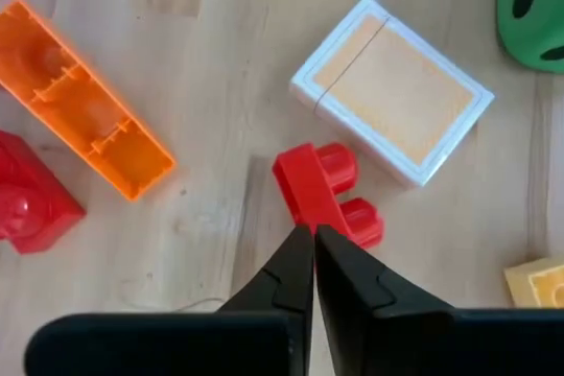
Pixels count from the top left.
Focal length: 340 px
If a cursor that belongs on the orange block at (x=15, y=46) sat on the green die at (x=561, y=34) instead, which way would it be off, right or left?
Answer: Right
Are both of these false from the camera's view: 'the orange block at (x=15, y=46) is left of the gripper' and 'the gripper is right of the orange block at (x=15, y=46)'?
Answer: No
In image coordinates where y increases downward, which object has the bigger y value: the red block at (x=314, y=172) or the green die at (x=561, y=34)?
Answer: The red block
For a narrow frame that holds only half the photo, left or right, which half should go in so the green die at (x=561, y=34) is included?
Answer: Right
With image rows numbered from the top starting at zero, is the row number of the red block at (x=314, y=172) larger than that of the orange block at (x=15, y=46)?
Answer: Yes
